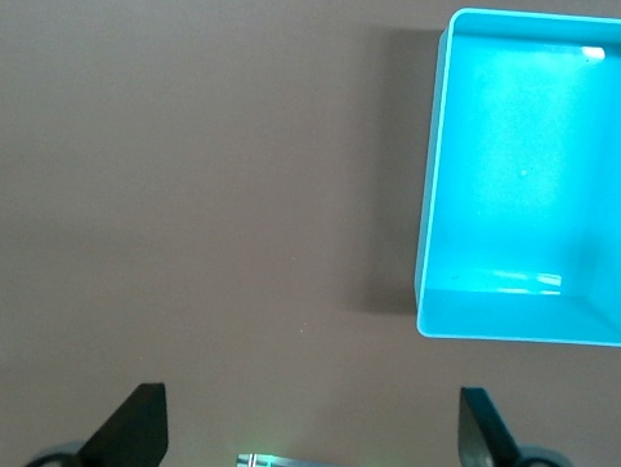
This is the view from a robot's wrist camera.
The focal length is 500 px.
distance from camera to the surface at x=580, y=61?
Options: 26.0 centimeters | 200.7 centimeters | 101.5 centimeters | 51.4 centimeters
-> 51.4 centimeters
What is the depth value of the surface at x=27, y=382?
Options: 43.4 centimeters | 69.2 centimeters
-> 69.2 centimeters
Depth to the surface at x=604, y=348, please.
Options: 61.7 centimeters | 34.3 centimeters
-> 61.7 centimeters
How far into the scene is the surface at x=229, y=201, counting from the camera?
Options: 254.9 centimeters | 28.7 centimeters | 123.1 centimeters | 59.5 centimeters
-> 59.5 centimeters
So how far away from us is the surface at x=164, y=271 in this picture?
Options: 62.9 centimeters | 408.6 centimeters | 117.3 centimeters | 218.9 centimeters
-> 62.9 centimeters
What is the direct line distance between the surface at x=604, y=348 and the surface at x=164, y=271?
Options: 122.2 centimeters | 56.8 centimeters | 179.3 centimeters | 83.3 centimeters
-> 56.8 centimeters
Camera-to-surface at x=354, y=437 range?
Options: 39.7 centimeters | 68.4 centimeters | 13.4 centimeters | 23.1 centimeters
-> 68.4 centimeters
